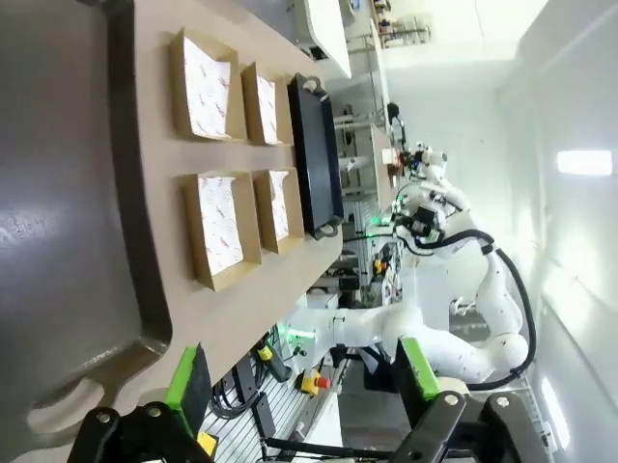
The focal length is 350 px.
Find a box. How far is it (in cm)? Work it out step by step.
Pixel: (243, 267)
Opposite edges: (216, 171), (230, 285)
Apparent size = sqrt((230 - 216)**2 + (285 - 171)**2) = 115 px
Physical size ~ 15.4 cm
Distance = focal length * physical size / apparent size = 350 * 15.4 / 115 = 46.9 cm
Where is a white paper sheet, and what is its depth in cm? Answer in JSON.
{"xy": [207, 76], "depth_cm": 45.0}
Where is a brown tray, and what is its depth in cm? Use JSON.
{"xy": [84, 313], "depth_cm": 25.7}
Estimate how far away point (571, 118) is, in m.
2.273
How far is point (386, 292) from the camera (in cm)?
267.8
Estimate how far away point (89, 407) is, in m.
0.234
